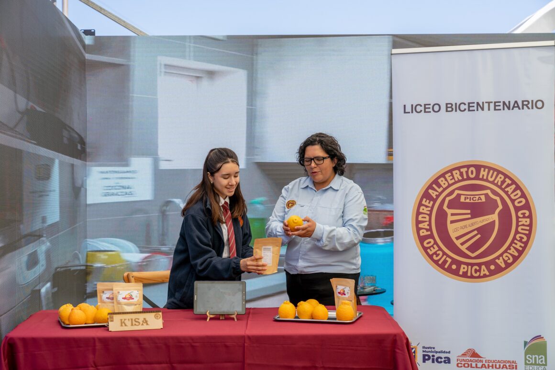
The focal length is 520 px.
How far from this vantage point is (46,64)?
131 inches

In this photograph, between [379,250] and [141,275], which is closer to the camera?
[141,275]

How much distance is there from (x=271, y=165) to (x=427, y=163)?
6.55 ft

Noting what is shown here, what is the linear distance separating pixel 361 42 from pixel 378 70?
0.25 meters

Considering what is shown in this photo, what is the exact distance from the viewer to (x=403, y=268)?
2258mm

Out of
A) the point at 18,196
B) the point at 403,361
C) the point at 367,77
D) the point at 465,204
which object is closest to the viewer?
the point at 403,361

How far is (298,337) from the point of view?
190 centimetres

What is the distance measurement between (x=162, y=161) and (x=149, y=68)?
28.5 inches

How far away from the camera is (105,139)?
405 centimetres

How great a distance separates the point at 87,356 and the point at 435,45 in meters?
3.21

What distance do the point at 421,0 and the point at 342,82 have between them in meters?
0.84

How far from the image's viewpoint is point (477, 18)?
3951 mm

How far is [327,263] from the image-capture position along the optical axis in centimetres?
259

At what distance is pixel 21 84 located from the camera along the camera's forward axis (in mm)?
2912

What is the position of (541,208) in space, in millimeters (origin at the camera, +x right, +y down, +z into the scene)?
(1088, 97, 2156)

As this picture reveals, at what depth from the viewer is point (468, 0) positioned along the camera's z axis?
3.93 metres

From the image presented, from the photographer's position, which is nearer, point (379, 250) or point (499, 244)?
point (499, 244)

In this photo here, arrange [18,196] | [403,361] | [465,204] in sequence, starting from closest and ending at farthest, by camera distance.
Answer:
[403,361]
[465,204]
[18,196]

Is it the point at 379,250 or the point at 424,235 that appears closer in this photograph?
the point at 424,235

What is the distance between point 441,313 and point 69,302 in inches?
107

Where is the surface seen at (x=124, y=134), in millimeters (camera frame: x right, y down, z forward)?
(-1185, -392, 4047)

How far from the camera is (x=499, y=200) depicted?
218cm

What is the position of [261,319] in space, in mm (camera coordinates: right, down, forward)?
(-63, 540, 2109)
